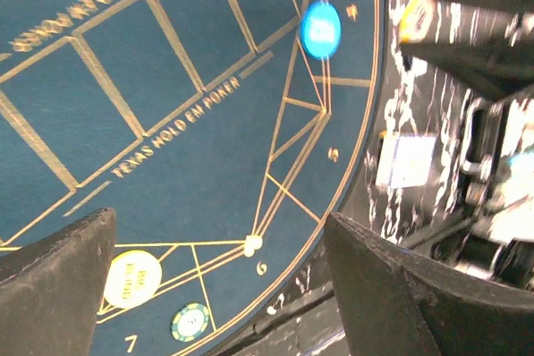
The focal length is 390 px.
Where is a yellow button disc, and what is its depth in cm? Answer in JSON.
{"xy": [131, 277], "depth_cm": 32.0}
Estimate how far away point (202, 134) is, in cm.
33.2
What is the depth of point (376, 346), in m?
0.10
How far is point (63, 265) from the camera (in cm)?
10.2
